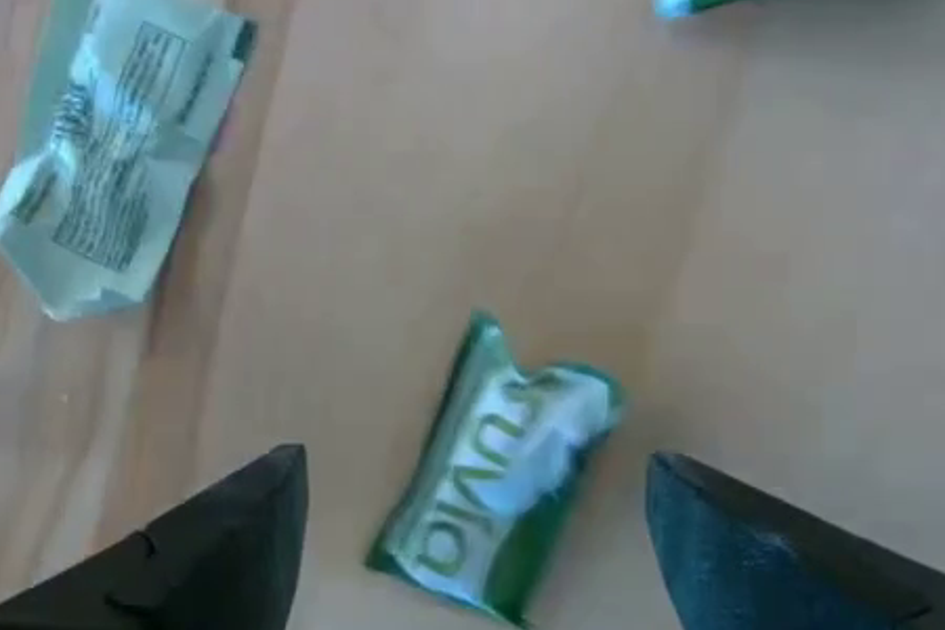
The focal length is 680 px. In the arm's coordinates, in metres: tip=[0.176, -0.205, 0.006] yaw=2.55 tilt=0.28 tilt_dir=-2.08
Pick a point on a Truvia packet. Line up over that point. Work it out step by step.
Truvia packet: at (496, 498)
Spot straight below the gripper: (485, 473)
Gap right in the image ≈ 0.002 m
Gap up in the image ≈ -0.005 m
Image right, in the arm's axes = (cos(yaw), sin(yaw)) = (cos(2.55), sin(2.55)) = (-0.830, 0.558)
Image up, in the arm's axes = (-sin(yaw), cos(yaw)) = (-0.558, -0.830)
Move = gap right * image right + gap up * image up = 0.002 * (-0.830, 0.558) + (-0.005) * (-0.558, -0.830) = (0.001, 0.005) m
New position = tip + move = (0.176, -0.205) + (0.001, 0.005) = (0.177, -0.200) m
Distance to move = sqrt(0.001^2 + 0.005^2) = 0.005 m
Already lined up (within 0.02 m)? 0.005 < 0.02, so yes
